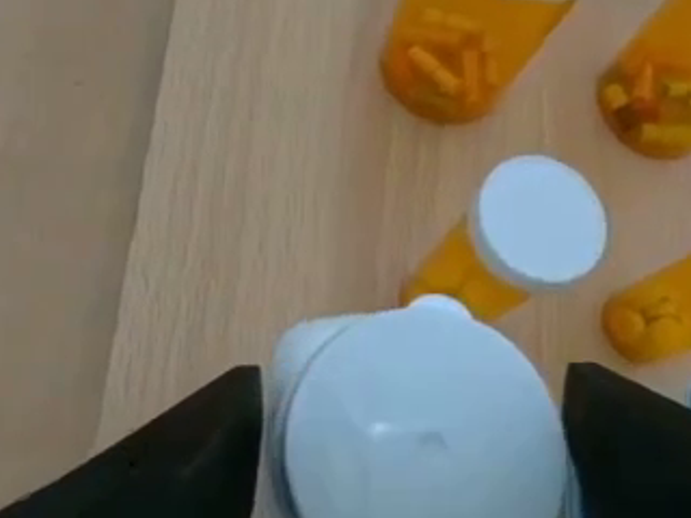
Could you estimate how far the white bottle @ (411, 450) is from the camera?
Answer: 3.5 inches
